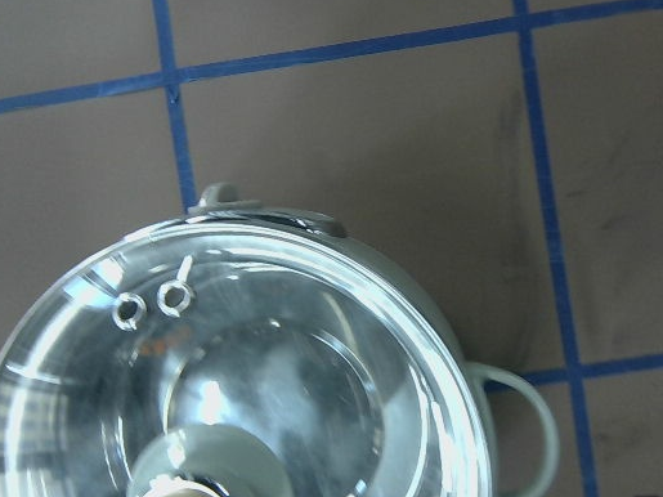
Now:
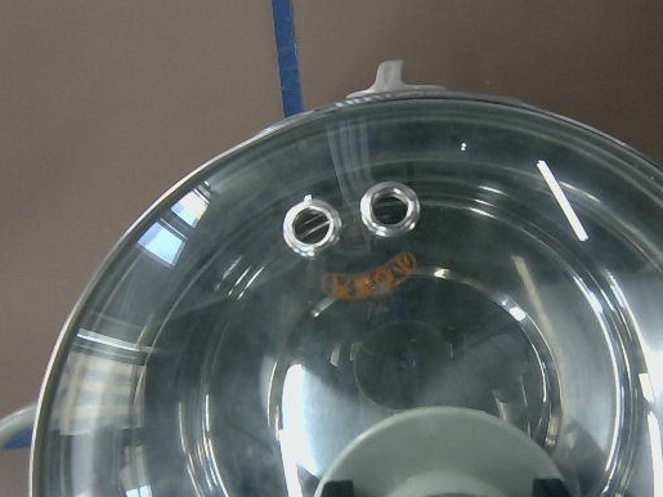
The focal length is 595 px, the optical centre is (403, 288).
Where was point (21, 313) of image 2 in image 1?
out of view
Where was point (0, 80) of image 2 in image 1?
out of view
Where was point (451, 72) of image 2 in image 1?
[305, 168]
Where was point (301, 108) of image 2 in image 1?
[196, 200]
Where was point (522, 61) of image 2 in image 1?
[358, 157]
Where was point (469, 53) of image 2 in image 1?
[318, 153]
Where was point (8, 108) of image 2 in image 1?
out of view
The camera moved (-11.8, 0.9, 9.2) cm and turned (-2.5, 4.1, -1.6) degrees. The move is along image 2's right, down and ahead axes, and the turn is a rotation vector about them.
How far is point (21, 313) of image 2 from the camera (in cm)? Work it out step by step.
Same point in image 1: out of view, so can't triangulate
Depth by eye ≈ 30.9 cm
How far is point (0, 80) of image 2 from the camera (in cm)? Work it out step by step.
Same point in image 1: out of view, so can't triangulate
Depth by eye ≈ 29.9 cm
